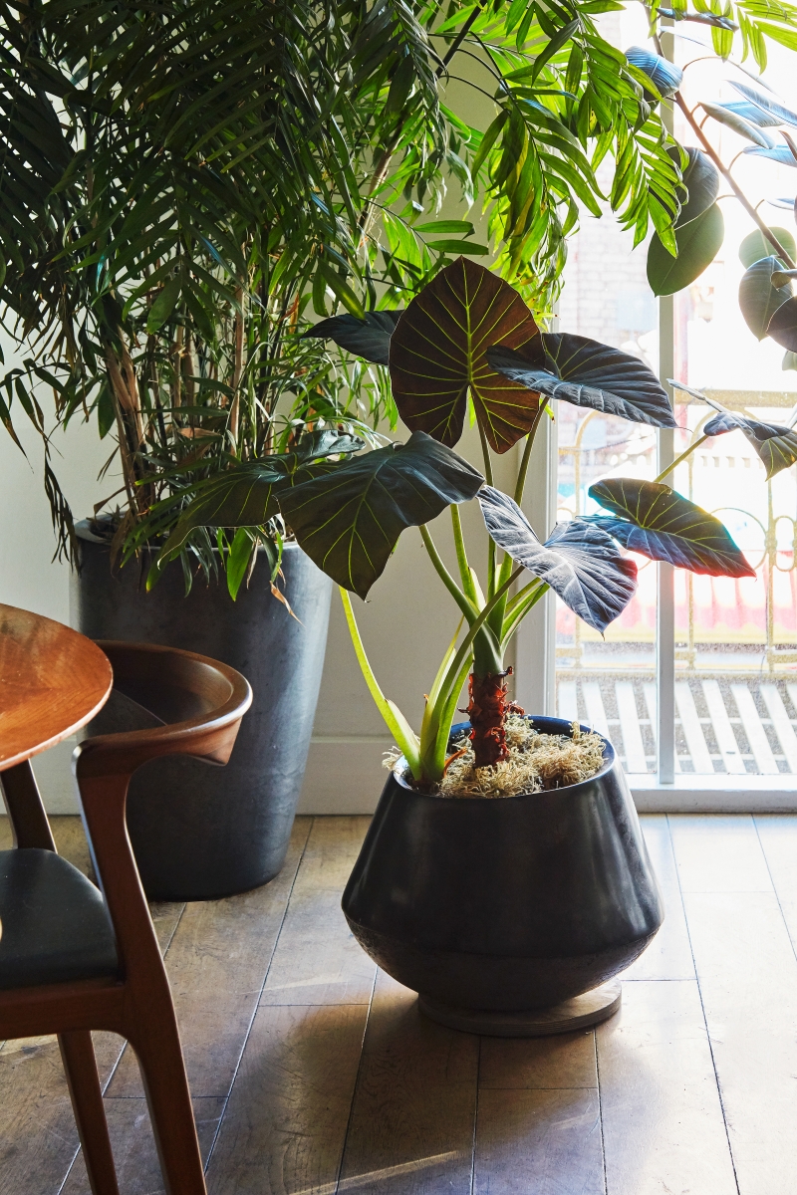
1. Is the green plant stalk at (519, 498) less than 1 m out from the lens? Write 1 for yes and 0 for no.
0
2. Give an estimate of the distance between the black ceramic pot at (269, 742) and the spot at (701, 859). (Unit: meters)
0.72 m.
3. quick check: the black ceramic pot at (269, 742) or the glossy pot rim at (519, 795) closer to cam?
The glossy pot rim.
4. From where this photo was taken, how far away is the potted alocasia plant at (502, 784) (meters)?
2.13 m.
